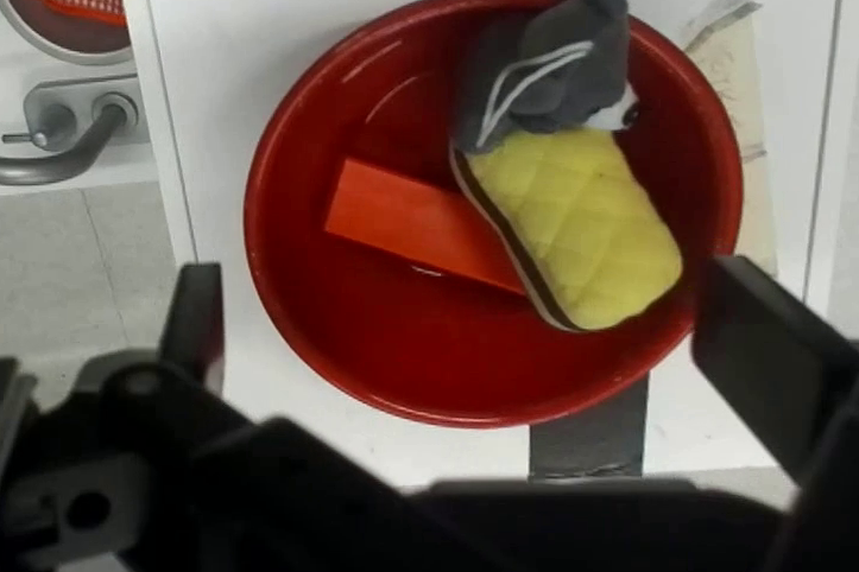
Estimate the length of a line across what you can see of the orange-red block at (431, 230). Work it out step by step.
Physical size ≈ 3.0 cm
Endpoints: (420, 266), (444, 189)
Size in the image = √((444 − 420)² + (266 − 189)²) = 81 px
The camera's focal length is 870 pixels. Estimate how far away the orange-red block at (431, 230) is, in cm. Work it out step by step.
Depth = focal length × physical size / size in the image = 870 × 3.0 / 81 = 32.2 cm
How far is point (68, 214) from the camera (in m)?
1.31
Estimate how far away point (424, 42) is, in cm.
29.9
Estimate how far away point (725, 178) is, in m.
0.27
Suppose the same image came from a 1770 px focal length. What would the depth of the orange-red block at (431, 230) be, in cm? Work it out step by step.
Depth = focal length × physical size / size in the image = 1770 × 3.0 / 81 = 65.6 cm
